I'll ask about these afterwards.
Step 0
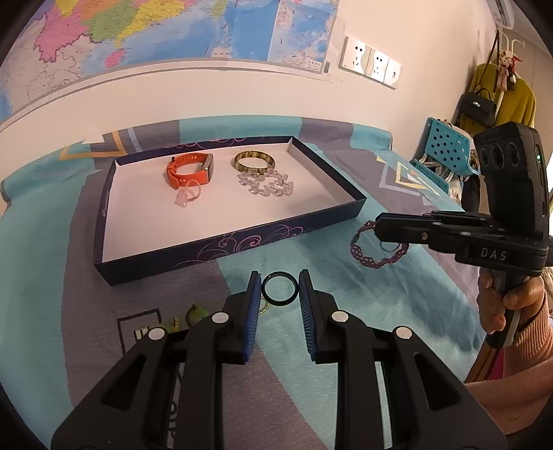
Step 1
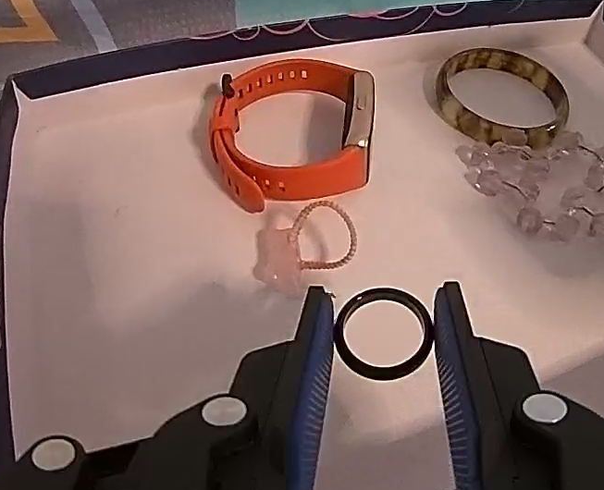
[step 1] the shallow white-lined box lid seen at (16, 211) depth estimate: 0.186 m
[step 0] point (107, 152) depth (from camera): 0.258 m
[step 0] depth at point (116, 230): 0.176 m
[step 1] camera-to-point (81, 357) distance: 0.166 m
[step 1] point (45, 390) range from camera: 0.158 m
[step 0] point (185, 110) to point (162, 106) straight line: 0.044 m
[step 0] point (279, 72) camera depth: 0.341 m
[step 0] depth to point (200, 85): 0.293 m
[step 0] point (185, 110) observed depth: 0.311 m
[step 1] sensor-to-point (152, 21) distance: 0.274 m
